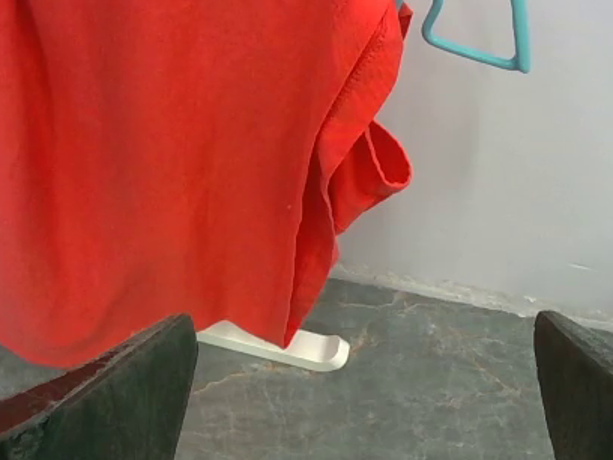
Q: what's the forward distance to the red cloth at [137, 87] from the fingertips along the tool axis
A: The red cloth at [137, 87] is 0.167 metres ahead.
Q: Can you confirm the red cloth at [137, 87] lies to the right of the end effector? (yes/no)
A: no
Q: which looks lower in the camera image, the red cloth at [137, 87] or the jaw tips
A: The jaw tips are lower in the camera image.
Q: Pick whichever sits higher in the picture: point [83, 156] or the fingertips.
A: In the picture, point [83, 156] appears higher than the fingertips.
